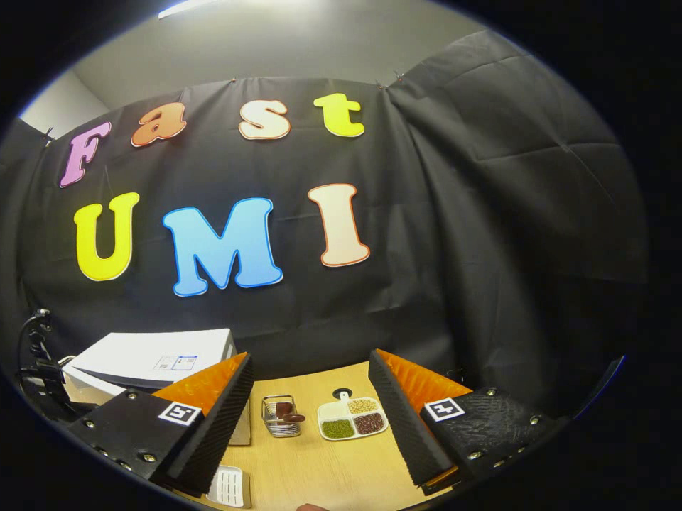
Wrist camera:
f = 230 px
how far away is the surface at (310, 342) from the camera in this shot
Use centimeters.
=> It's about 67.9 centimeters away.
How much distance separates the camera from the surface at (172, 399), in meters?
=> 0.061 meters or so.
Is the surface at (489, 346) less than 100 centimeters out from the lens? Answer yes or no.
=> Yes
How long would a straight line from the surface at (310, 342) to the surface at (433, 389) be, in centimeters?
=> ~65.3 centimeters
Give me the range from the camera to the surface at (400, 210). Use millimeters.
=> It's roughly 794 millimeters from the lens.
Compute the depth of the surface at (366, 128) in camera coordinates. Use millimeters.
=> Close to 794 millimeters.
